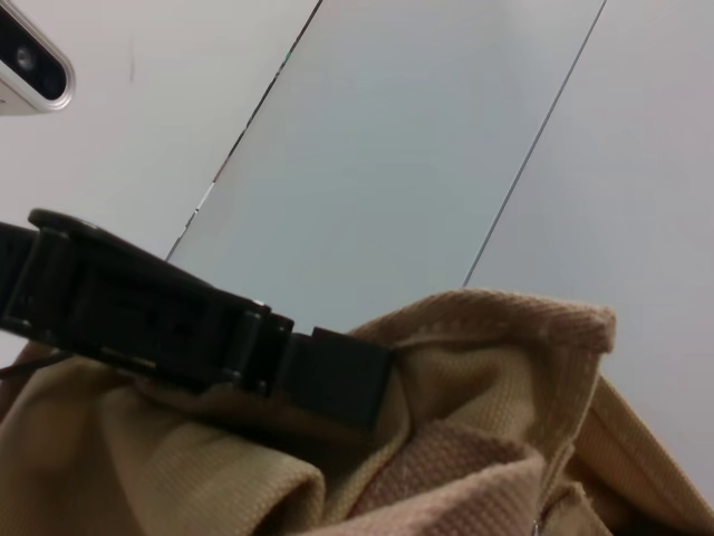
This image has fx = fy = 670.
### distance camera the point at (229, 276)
Roughly 777 mm

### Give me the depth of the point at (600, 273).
Roughly 578 mm

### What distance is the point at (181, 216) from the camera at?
Roughly 869 mm

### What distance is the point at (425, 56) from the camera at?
Roughly 763 mm

